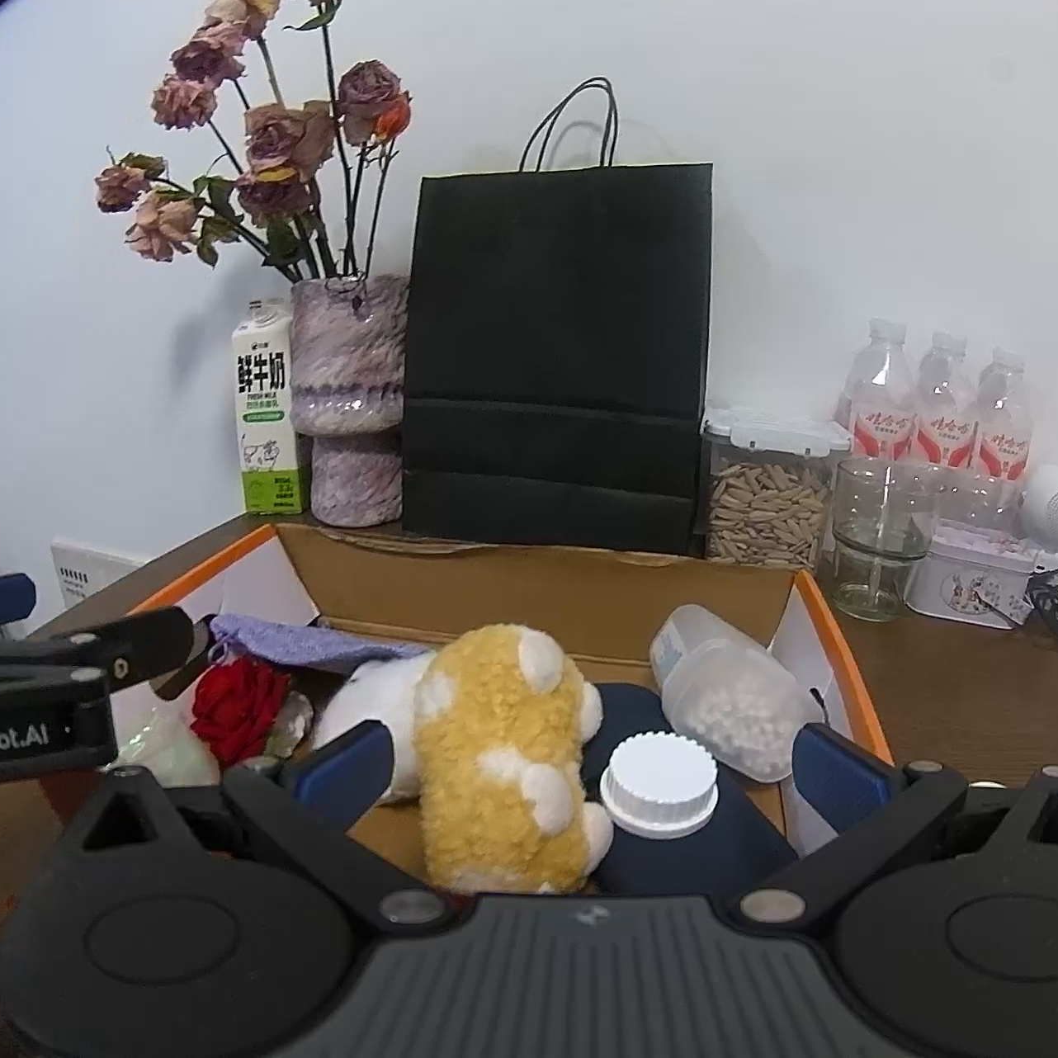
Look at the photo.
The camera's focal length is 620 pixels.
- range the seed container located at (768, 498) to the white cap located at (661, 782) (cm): 31.8
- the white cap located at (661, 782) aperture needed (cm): 4.0
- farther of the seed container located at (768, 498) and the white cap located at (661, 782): seed container
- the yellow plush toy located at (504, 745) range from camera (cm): 18.4
